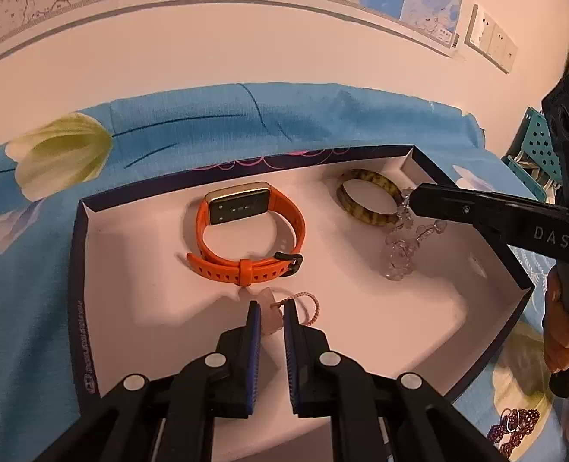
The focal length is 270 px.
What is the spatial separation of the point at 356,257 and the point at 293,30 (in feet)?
0.773

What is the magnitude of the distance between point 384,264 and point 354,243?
25 mm

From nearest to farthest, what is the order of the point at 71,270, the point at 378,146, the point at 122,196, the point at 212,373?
1. the point at 212,373
2. the point at 71,270
3. the point at 122,196
4. the point at 378,146

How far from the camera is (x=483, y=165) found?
344mm

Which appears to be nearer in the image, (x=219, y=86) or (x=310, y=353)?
(x=310, y=353)

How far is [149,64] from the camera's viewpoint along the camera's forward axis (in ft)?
0.618

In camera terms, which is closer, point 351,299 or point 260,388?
point 260,388

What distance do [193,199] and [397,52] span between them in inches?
13.07

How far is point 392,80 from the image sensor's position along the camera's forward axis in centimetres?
31.5

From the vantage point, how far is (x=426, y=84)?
34.0cm

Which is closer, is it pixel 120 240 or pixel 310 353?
pixel 310 353

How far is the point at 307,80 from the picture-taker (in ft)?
0.897

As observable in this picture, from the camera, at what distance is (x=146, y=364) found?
0.347 ft

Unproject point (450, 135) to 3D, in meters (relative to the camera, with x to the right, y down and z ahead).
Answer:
(0.302, -0.175, 0.392)

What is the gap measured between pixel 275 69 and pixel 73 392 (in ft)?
1.055

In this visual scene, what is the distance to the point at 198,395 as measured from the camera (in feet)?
0.196

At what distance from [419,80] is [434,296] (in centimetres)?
34.6

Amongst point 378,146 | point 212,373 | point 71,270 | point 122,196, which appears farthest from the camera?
point 378,146

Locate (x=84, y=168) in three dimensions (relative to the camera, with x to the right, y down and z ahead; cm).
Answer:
(-19.5, -6.5, 20.1)

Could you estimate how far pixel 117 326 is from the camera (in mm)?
114

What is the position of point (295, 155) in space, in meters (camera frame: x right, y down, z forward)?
(0.009, -0.055, 0.191)

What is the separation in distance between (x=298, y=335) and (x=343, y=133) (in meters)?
0.280

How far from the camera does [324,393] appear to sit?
0.067m
